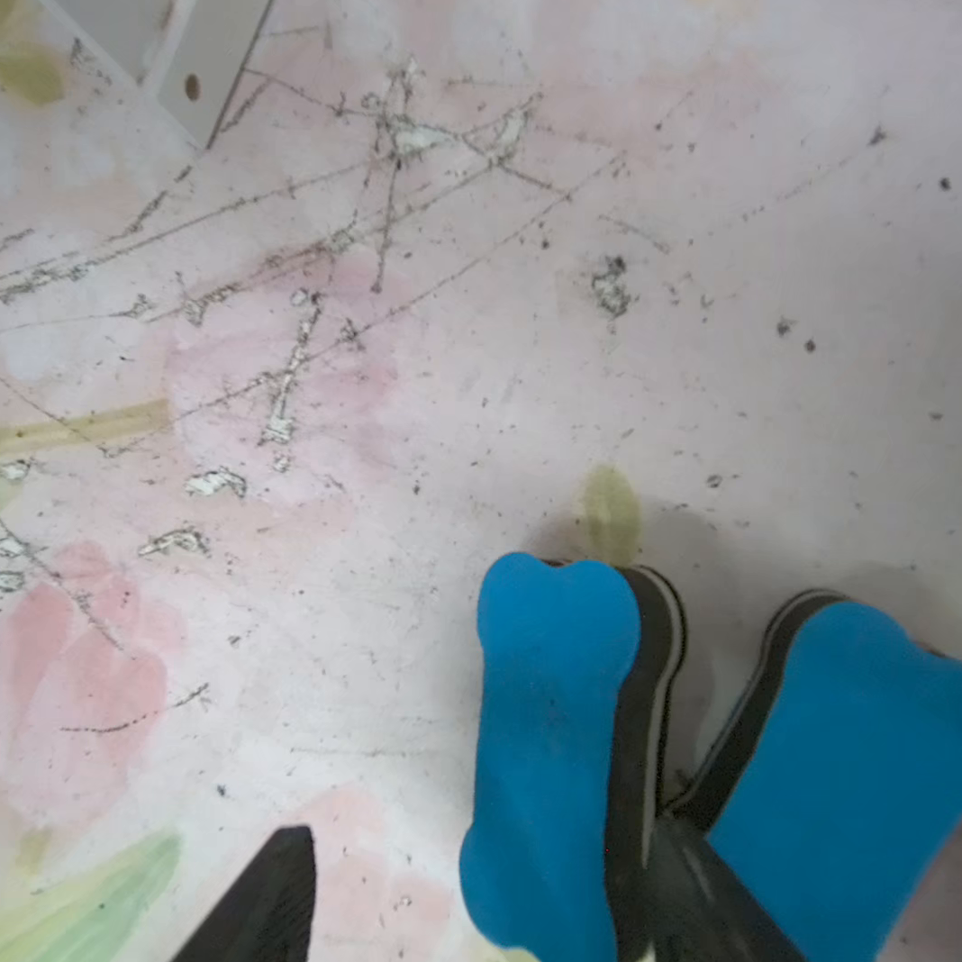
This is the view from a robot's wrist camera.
Q1. Would you say the blue whiteboard eraser at [545, 780] is less than 4.4 centimeters from the gripper's fingertips?
1) Yes
2) No
A1. 1

